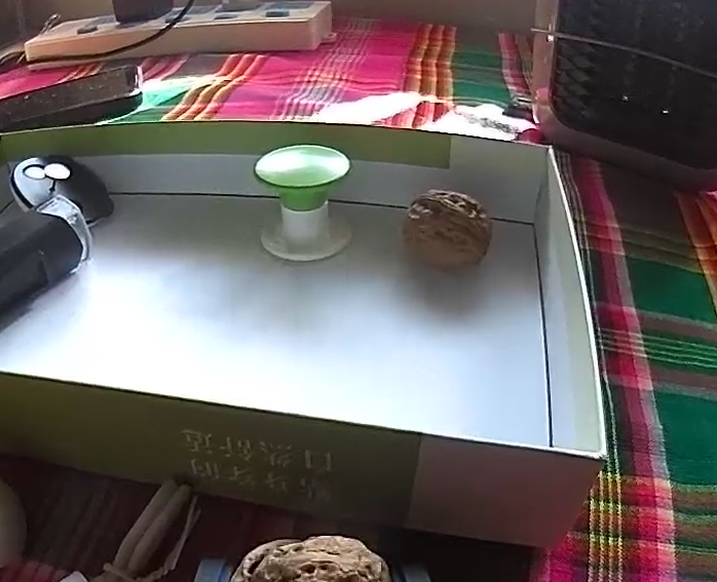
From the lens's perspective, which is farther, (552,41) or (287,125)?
(552,41)

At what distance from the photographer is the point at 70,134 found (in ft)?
0.832

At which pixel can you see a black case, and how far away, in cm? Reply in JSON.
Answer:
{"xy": [2, 275], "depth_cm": 18.9}

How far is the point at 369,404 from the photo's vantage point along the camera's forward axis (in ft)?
0.563

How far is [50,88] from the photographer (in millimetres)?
387

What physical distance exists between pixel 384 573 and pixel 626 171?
26.1cm

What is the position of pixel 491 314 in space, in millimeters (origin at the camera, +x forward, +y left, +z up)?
(202, -43, -7)

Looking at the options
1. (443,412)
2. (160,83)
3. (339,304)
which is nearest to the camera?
(443,412)

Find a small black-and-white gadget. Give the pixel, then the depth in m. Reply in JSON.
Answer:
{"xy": [53, 183], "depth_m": 0.239}

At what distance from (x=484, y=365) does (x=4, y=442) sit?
0.138 m

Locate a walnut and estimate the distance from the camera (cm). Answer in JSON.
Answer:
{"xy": [449, 229], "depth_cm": 20.9}

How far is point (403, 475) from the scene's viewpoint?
12.5 centimetres

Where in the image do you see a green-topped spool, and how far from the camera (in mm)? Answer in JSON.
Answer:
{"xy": [302, 198], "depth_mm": 215}

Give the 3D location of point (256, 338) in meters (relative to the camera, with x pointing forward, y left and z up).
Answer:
(0.193, 0.031, -0.014)

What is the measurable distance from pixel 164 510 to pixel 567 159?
257 millimetres

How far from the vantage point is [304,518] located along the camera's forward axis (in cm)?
14.3

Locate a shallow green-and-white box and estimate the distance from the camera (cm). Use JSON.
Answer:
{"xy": [208, 439], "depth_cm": 13.0}

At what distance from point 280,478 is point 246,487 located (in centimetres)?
1.0

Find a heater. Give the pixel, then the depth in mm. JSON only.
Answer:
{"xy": [659, 39], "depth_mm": 255}

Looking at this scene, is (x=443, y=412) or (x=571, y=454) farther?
(x=443, y=412)

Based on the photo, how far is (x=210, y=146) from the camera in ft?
0.817

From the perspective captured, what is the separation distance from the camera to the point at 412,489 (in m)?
0.128

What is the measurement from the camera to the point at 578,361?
0.487 ft
